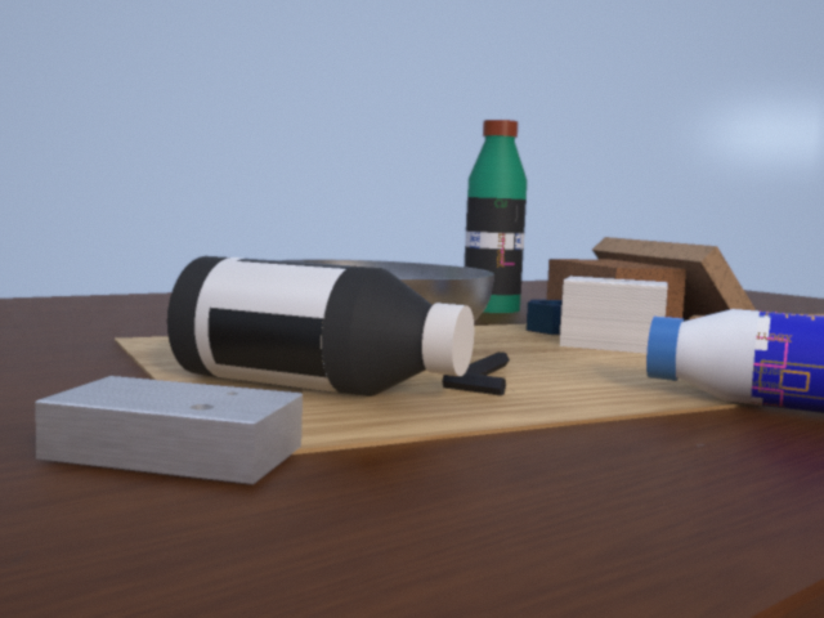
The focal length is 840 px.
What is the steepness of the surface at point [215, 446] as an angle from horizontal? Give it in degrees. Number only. 90
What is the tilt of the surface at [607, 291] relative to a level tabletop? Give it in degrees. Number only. 90
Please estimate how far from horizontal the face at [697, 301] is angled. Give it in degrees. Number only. 49
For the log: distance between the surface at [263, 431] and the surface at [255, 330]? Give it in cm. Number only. 11.0
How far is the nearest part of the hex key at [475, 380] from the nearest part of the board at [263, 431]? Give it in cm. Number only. 11.5
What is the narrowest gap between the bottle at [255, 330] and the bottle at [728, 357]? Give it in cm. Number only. 8.6
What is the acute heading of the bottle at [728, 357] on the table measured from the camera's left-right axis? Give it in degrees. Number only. 24
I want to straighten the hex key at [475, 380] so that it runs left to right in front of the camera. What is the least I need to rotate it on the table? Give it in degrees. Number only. 65
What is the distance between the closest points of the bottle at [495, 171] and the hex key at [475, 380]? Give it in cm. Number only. 25.2
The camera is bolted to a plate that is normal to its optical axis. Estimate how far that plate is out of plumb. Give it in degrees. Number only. 7
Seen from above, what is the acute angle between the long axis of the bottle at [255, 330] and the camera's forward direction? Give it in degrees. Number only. 69
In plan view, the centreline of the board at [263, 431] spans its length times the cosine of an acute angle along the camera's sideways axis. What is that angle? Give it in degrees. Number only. 12
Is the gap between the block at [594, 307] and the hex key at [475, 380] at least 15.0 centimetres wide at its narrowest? no
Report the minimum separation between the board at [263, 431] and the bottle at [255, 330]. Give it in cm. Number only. 5.8
